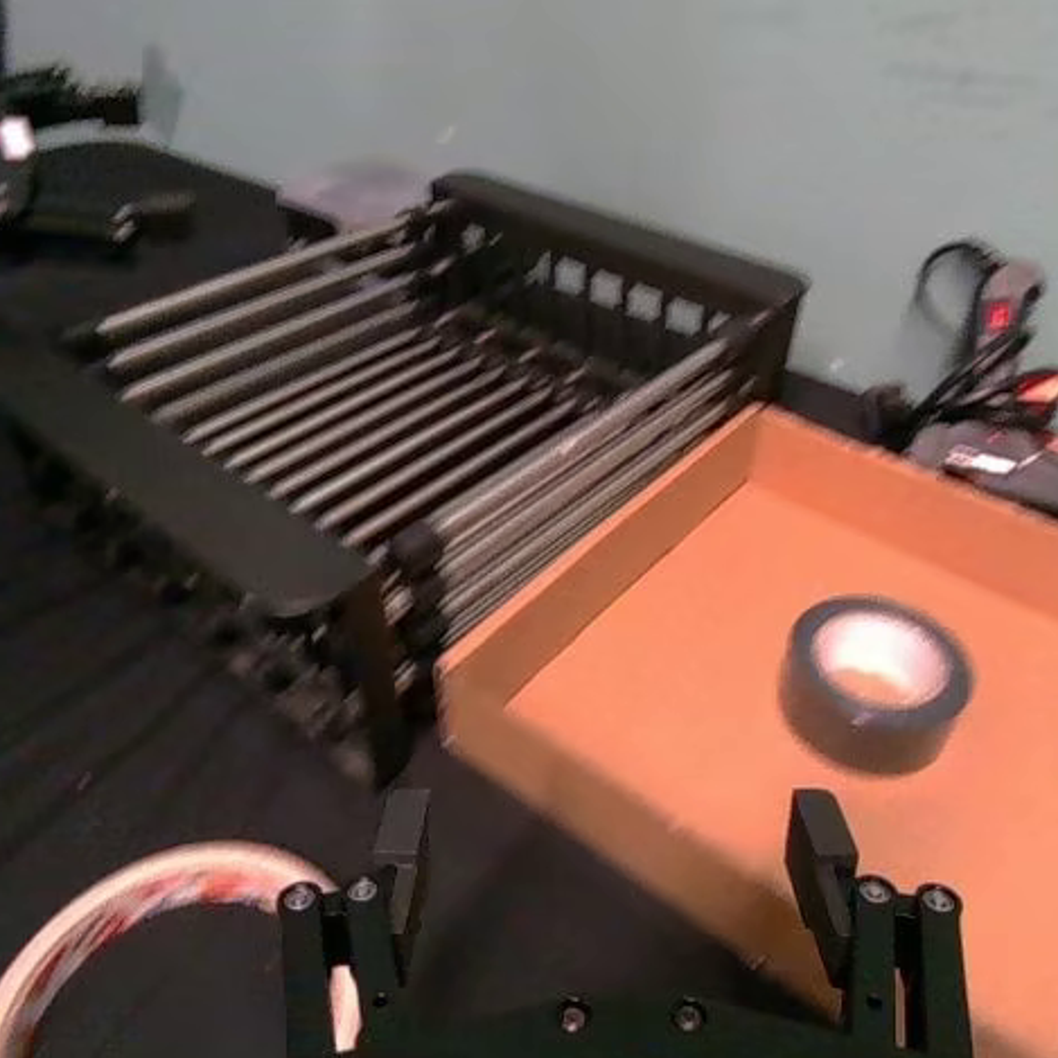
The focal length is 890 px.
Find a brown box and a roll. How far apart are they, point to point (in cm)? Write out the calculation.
Brown box: at (612, 695), depth: about 31.0 cm
Roll: at (874, 677), depth: about 31.4 cm
Offset in the image plane: about 9.3 cm
Depth offset = 31.4 - 31.0 = 0.4 cm
Total distance = sqrt(offset in the image plane^2 + depth offset^2) = sqrt(9.3^2 + 0.4^2) = 9.3 cm
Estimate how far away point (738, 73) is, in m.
0.442
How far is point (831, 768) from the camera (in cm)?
28.9
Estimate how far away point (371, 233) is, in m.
0.437
